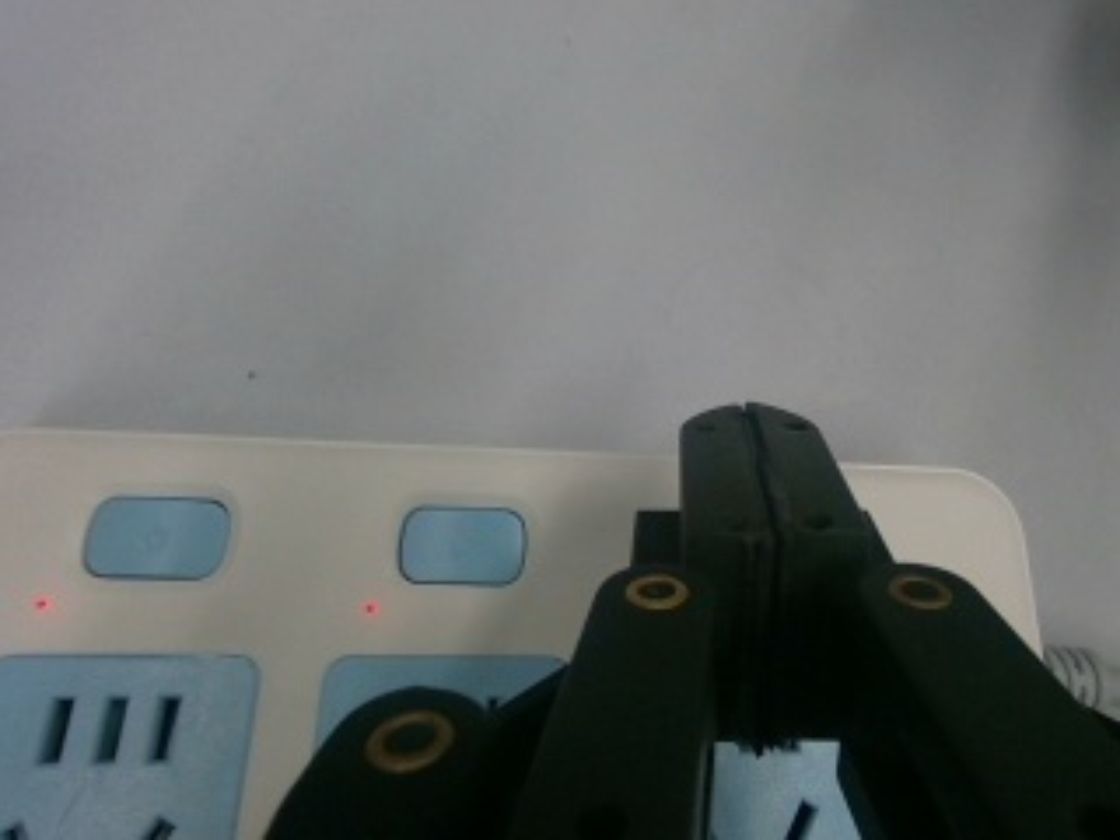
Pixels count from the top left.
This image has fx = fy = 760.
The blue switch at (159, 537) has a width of 1 centimeter.
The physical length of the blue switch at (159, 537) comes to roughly 2 centimeters.
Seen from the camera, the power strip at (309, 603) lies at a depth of 11 centimeters.
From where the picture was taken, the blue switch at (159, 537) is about 11 centimeters away.
